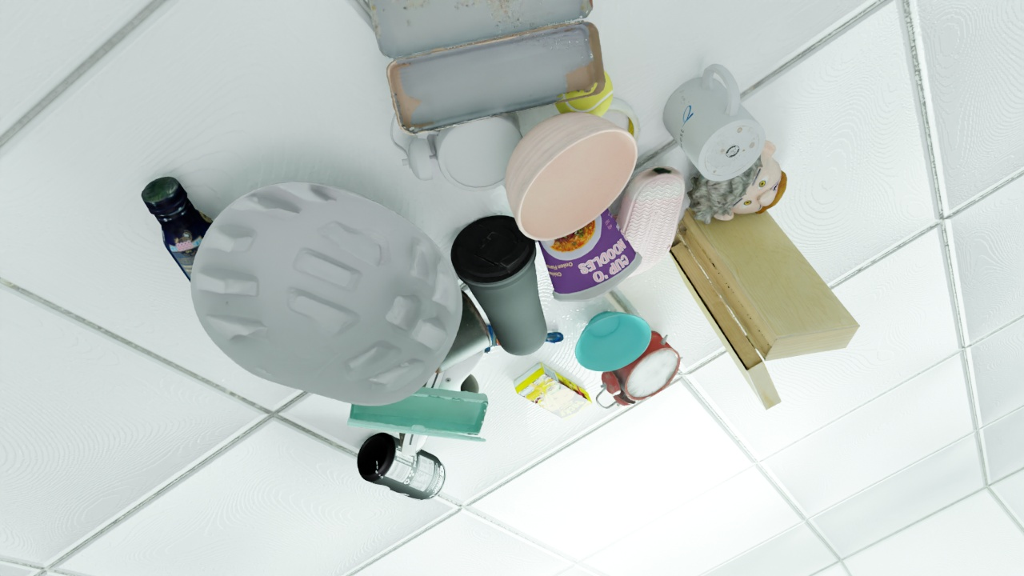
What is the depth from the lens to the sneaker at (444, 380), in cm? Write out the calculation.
Edges: (473, 354), (407, 455)
True size across the view ≈ 18.0 cm
Size in pixels = √((473 − 407)² + (455 − 354)²) = 121 px
Focal length ≈ 730 px
Distance = focal length × true size ÷ size in pixels = 730 × 18.0 ÷ 121 = 108.6 cm
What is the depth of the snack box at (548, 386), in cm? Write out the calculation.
Edges: (523, 374), (582, 408)
True size across the view ≈ 11.5 cm
Size in pixels = √((582 − 523)² + (408 − 374)²) = 68 px
Distance = focal length × true size ÷ size in pixels = 730 × 11.5 ÷ 68 = 123.5 cm
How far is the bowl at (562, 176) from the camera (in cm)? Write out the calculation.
Edges: (505, 174), (631, 174)
True size across the view ≈ 13.5 cm
Size in pixels = 631 − 505 = 126 px
Distance = focal length × true size ÷ size in pixels = 730 × 13.5 ÷ 126 = 78.2 cm
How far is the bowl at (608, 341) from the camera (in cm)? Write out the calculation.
Edges: (577, 341), (650, 341)
True size across the view ≈ 11.3 cm
Size in pixels = 650 − 577 = 73 px
Distance = focal length × true size ÷ size in pixels = 730 × 11.3 ÷ 73 = 113.0 cm
